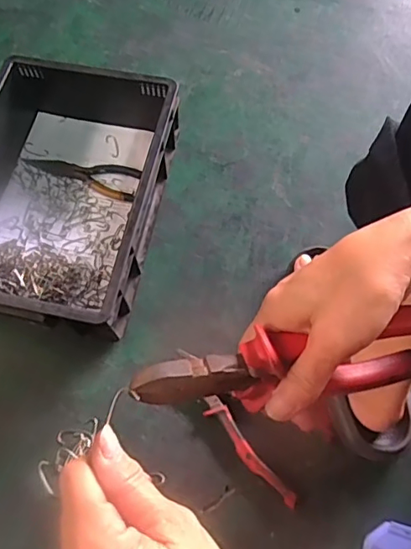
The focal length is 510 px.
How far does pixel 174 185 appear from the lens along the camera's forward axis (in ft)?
2.377

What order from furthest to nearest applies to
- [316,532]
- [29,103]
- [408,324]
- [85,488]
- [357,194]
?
[29,103]
[316,532]
[357,194]
[408,324]
[85,488]

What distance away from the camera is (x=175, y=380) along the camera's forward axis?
0.274m

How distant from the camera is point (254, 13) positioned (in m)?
0.830

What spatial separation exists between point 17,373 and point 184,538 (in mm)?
464

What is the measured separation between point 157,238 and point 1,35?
0.466m

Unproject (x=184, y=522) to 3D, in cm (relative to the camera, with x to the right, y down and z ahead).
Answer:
(-0.9, 10.9, 24.9)

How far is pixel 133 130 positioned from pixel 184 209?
0.151 metres

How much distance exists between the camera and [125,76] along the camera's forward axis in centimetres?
65.0

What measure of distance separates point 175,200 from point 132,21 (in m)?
0.366

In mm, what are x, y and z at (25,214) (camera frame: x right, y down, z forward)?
(-255, -88, 709)

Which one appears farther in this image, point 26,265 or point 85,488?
point 26,265

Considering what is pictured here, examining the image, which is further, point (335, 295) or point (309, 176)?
point (309, 176)

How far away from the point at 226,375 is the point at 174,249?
42.5 centimetres

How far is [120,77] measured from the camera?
2.142 feet

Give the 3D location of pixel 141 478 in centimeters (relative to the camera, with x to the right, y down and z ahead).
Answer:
(-3.0, 9.3, 25.6)

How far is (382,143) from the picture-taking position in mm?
408

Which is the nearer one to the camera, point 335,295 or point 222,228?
point 335,295

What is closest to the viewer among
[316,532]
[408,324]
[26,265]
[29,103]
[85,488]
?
[85,488]

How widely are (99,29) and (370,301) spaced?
0.762 m

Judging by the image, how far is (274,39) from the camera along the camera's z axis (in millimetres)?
810

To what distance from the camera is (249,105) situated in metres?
0.767

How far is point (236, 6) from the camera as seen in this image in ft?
2.728
